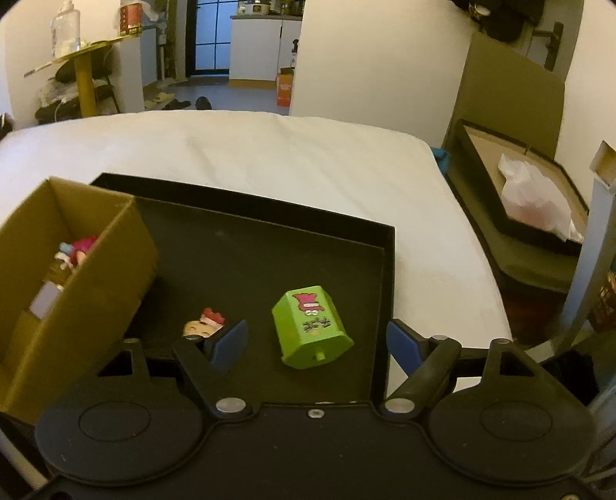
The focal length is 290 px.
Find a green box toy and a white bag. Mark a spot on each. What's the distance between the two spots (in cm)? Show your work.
Green box toy: pixel (312, 327), depth ≈ 19.5 cm
White bag: pixel (535, 196), depth ≈ 38.8 cm
Offset in the image plane ≈ 41.4 cm
Depth offset = 38.8 − 19.5 = 19.3 cm
Total distance = √(offset in the image plane² + depth offset²) = √(41.4² + 19.3²) = 45.7 cm
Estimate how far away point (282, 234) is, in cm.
31.1
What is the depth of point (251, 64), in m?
2.161
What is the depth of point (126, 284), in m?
0.190
